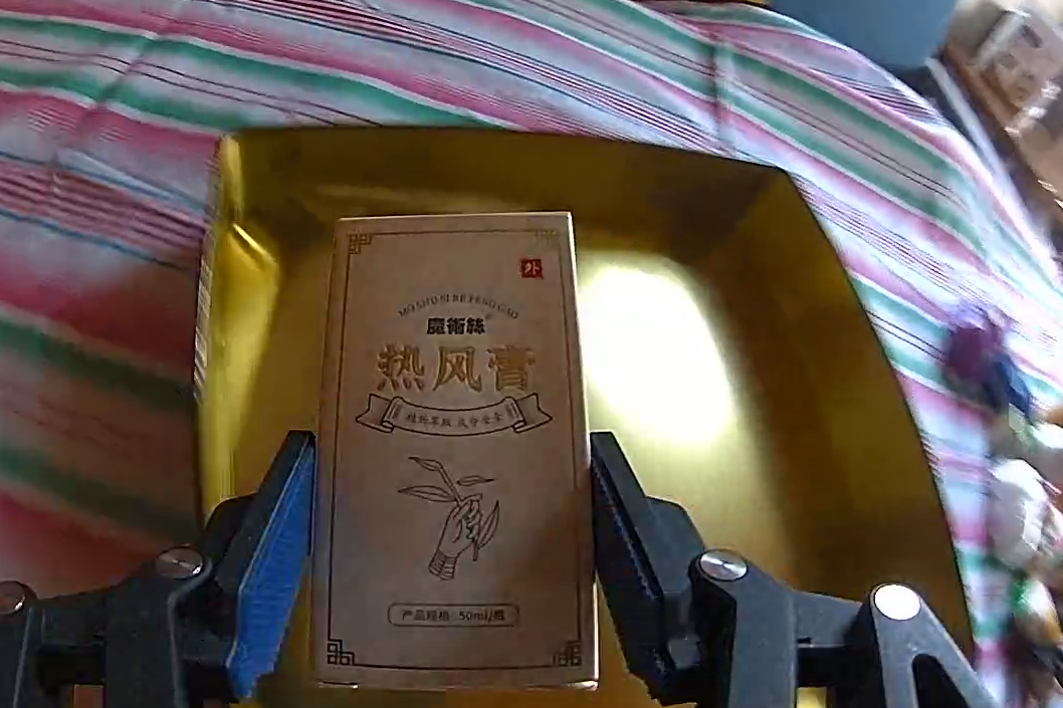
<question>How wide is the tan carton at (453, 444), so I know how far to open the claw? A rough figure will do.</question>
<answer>0.05 m.</answer>
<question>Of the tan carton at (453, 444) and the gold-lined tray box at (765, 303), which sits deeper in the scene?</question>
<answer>The gold-lined tray box.</answer>
